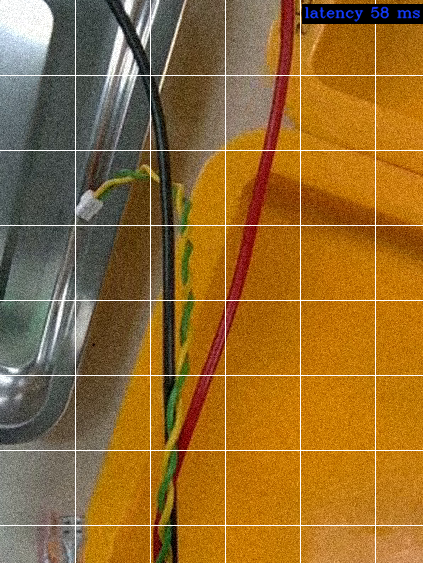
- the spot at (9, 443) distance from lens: 26.3 cm
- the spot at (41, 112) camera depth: 25.9 cm
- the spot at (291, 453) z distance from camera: 28.4 cm
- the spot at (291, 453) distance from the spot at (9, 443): 14.2 cm
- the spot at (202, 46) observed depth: 25.2 cm
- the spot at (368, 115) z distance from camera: 19.0 cm
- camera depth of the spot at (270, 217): 26.1 cm
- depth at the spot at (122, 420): 21.6 cm
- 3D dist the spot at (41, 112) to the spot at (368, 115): 14.7 cm
